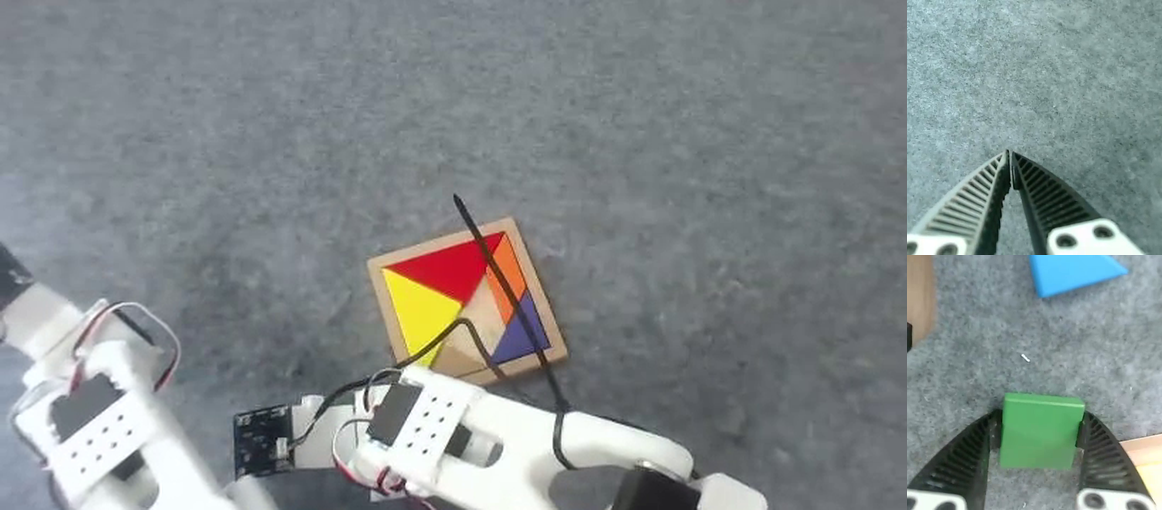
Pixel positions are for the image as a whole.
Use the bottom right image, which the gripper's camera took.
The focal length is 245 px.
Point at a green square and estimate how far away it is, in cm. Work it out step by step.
Pixel: (1040, 430)
Endpoints: (1002, 429), (1078, 434)
Size in pixels = √((1078 - 1002)² + (434 - 429)²) = 76 px
True size ≈ 3.6 cm
Depth = focal length × true size / size in pixels = 245 × 3.6 / 76 = 11.6 cm
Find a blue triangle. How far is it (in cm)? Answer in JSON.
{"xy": [1072, 269], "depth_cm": 9.5}
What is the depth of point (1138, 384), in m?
0.124
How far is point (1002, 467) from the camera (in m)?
0.123
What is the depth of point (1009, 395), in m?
0.114
